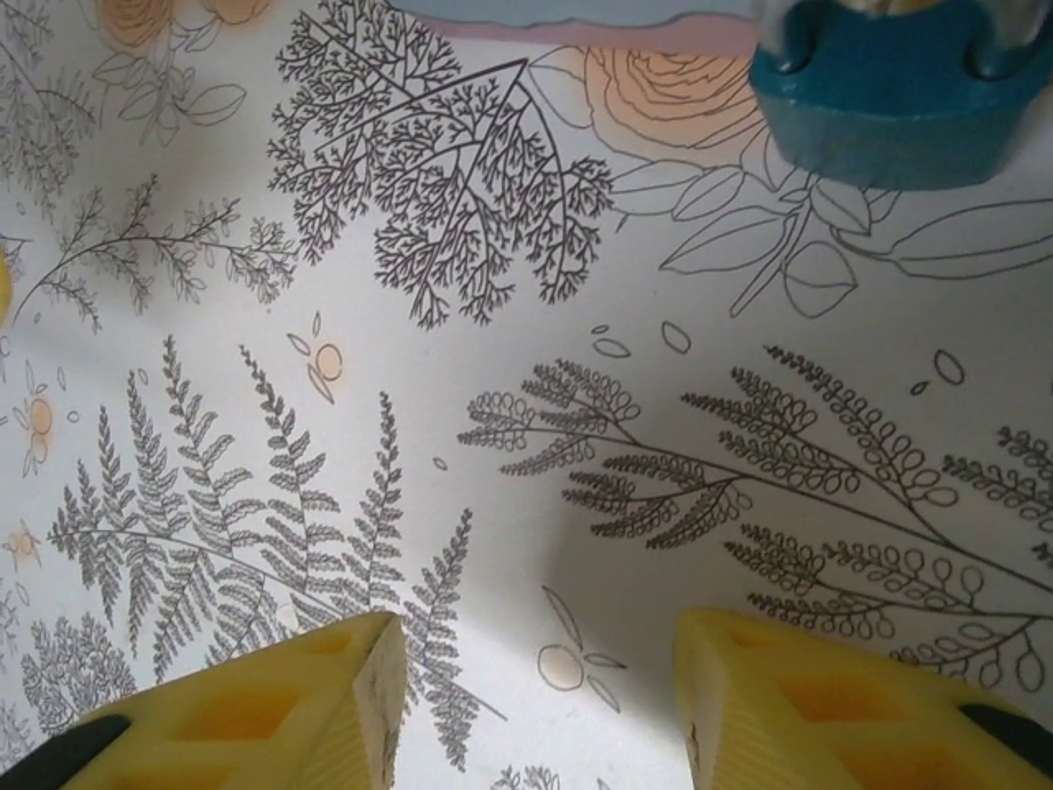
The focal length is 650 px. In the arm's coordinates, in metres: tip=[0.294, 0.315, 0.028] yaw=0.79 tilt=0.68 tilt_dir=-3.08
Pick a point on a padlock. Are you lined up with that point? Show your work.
Padlock: at (897, 107)
Going straight down, the gripper lands at: (581, 610)
Error right in the picture ~ 0.046 m
Error up in the picture ~ 0.061 m
Picture right, in the arm's axes = (cos(yaw), sin(yaw)) = (cos(0.79), sin(0.79)) = (0.704, 0.710)
Picture up, in the arm's axes = (-sin(yaw), cos(yaw)) = (-0.710, 0.704)
Move = error right * picture right + error up * picture up = 0.046 * (0.704, 0.710) + 0.061 * (-0.710, 0.704) = (-0.011, 0.076) m
New position = tip + move = (0.294, 0.315) + (-0.011, 0.076) = (0.283, 0.391) m
Distance to move = sqrt((-0.011)**2 + 0.076**2) = 0.077 m
Lined up (within 0.02 m)? 0.077 >= 0.02, so no
